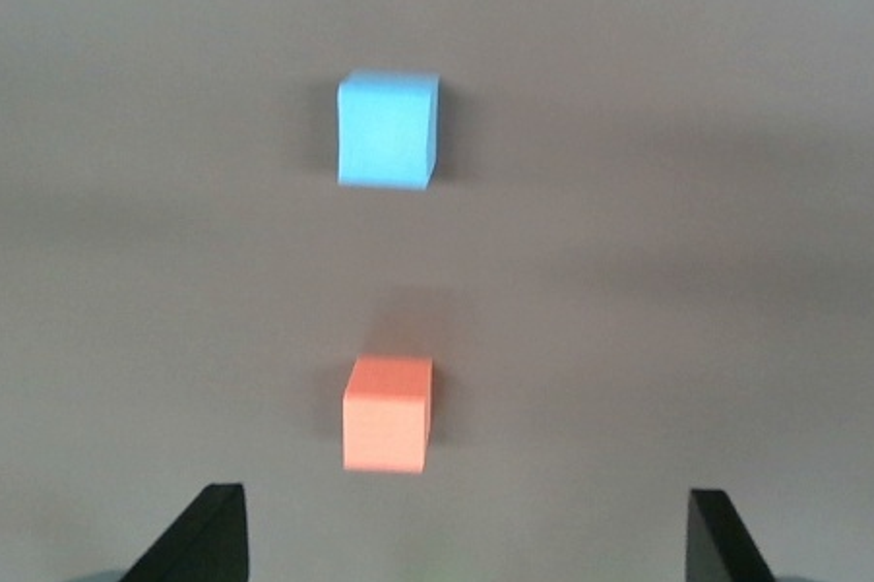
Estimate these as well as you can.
(1) sideways + vertical offset from gripper axis to the blue block at pixel column 388, row 111
A: 7.2cm right, 9.9cm up B: 7.2cm left, 9.9cm down C: 7.2cm right, 9.9cm down D: 7.2cm left, 9.9cm up
Solution: D
(2) Determine if the end effector, advanced 20cm along its pointing direction, would still be short of the orange block at pixel column 388, row 398.
A: Yes B: No
Solution: A
(3) left shift needed to align gripper with the orange block at pixel column 388, row 398?
A: Yes B: No
Solution: A
(4) Ignoring left-right and up-down, how far ahead of the fingers along the gripper's axis is the blue block at pixel column 388, row 111?
A: 32.6cm B: 67.5cm
Solution: A
